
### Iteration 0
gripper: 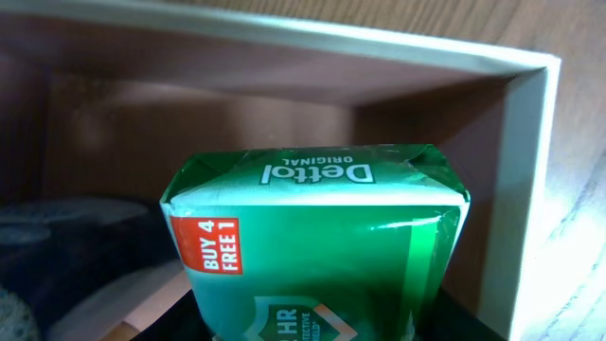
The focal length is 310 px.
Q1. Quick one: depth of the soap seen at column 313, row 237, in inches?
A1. Depth: 2.1 in.


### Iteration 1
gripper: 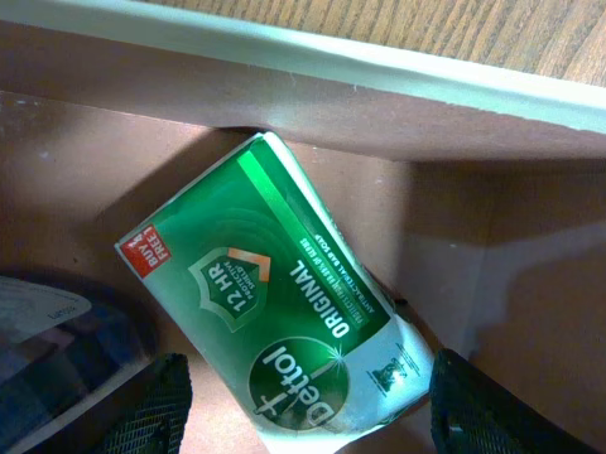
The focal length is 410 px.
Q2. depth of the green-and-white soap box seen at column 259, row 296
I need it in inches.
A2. Roughly 4.3 in.

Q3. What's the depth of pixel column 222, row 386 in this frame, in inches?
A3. That's 5.6 in.

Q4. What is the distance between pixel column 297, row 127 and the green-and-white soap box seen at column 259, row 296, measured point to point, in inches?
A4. ~1.8 in

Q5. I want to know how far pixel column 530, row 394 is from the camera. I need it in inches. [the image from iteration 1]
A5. Approximately 4.1 in.

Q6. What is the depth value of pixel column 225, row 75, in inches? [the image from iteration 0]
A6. The camera is 4.8 in from pixel column 225, row 75.

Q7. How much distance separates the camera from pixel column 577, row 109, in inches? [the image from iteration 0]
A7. Looks like 6.1 in.

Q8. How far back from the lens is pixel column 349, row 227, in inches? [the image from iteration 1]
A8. Looks like 5.4 in.

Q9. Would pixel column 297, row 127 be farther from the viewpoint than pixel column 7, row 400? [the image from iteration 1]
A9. yes

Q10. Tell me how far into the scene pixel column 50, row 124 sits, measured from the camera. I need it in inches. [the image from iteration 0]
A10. About 6.3 in from the camera.

